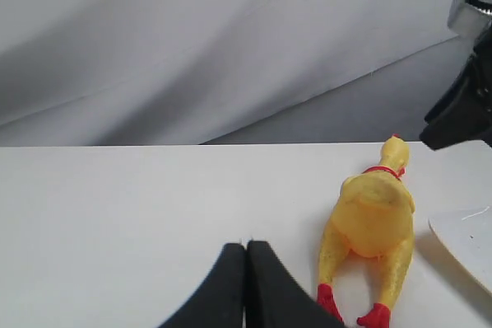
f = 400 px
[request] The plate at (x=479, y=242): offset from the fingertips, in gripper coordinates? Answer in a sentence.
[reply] Move the gripper 24.9 centimetres to the right, 14.3 centimetres down and 28.2 centimetres forward.
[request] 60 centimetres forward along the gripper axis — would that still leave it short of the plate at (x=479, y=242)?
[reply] no
